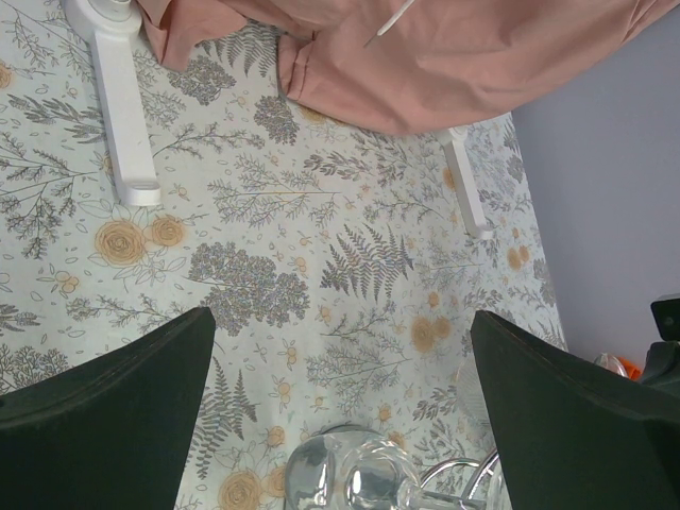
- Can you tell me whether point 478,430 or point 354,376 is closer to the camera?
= point 354,376
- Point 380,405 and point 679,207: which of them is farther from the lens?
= point 679,207
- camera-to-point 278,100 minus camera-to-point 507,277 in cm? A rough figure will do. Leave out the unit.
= -21
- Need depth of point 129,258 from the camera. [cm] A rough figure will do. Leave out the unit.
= 39
